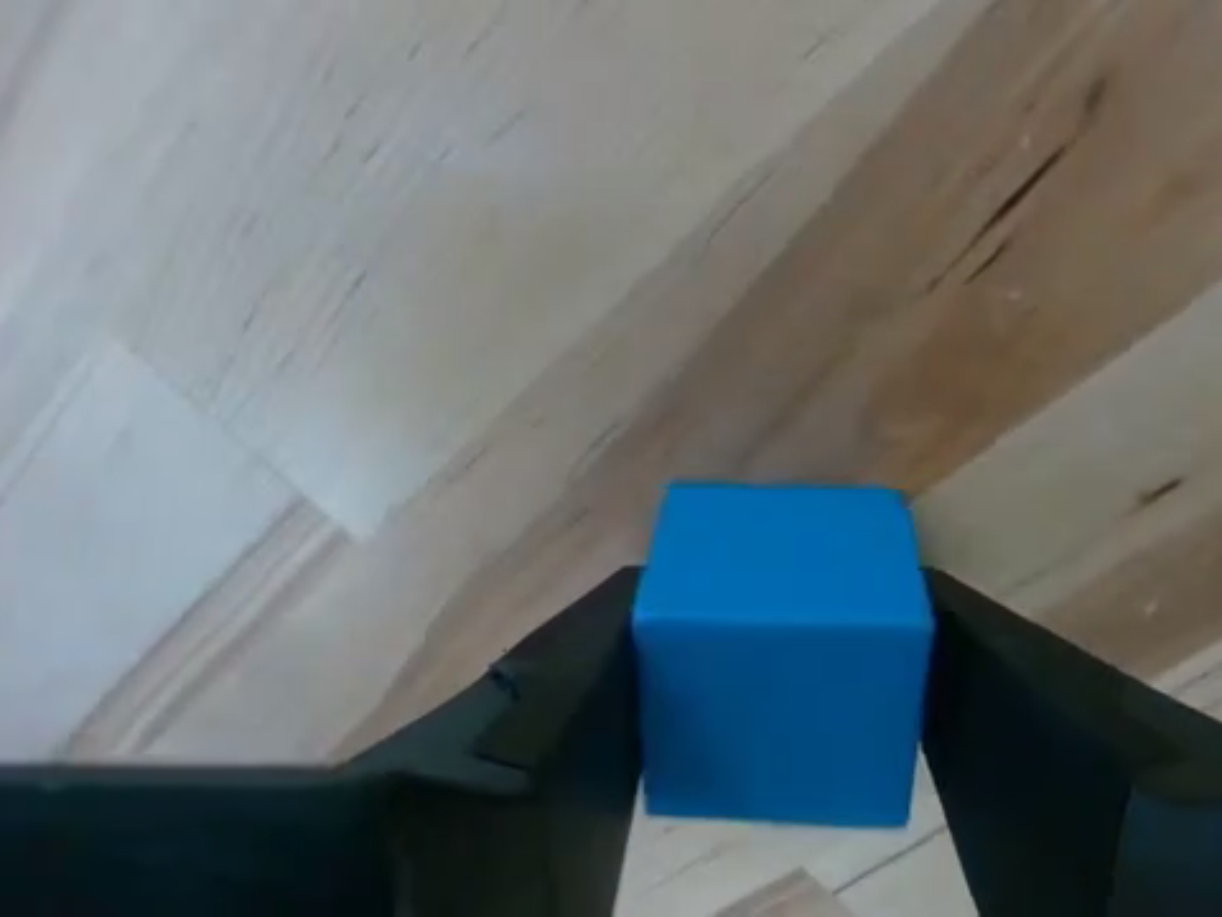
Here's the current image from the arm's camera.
(1) What gripper opening do I need for the blue cube near (x=782, y=648)? Round it.
Solution: My estimate is 3 cm.
(2) Looking at this photo, what's the depth of the blue cube near (x=782, y=648)? Round it.
Solution: I'd estimate 8 cm.
